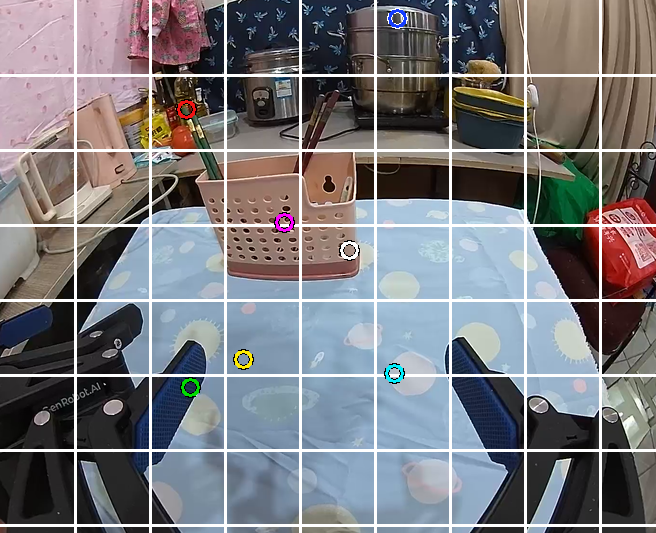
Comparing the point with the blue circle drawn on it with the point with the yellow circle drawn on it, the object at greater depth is the point with the blue circle drawn on it.
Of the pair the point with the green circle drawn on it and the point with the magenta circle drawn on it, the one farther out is the point with the magenta circle drawn on it.
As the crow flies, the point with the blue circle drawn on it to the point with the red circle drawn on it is sixty-one centimetres.
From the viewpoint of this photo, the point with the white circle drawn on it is thirty-six centimetres away.
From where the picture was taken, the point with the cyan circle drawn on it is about twenty-seven centimetres away.
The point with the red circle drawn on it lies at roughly thirty-one centimetres from the camera.
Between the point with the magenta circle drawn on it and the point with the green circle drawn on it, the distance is twenty-seven centimetres.
